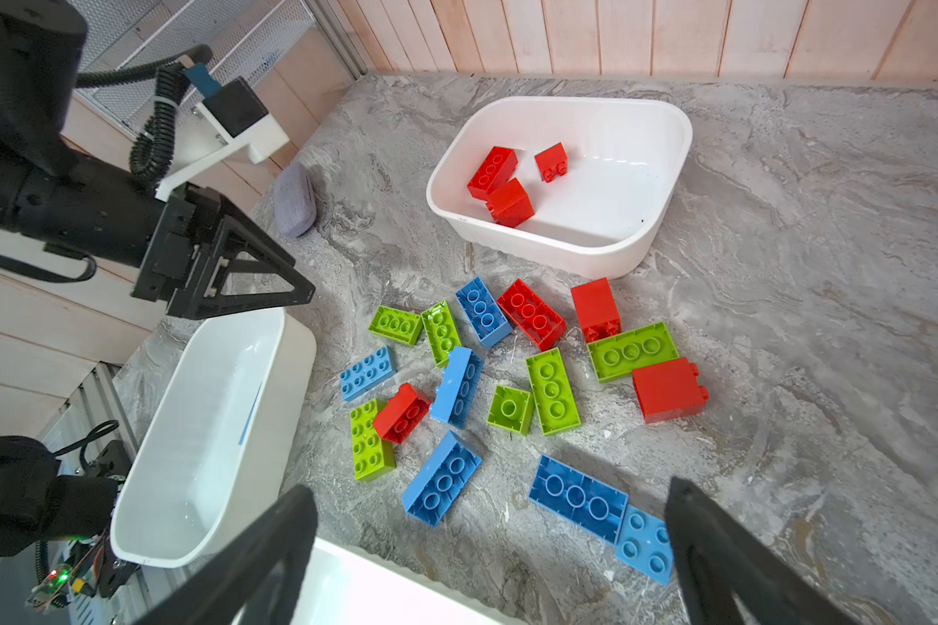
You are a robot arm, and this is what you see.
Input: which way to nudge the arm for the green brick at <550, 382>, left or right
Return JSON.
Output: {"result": "right"}
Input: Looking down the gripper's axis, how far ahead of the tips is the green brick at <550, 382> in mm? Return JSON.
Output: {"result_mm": 179}
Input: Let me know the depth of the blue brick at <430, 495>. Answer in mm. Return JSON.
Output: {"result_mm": 285}
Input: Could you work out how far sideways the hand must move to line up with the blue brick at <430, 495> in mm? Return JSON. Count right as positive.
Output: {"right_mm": -42}
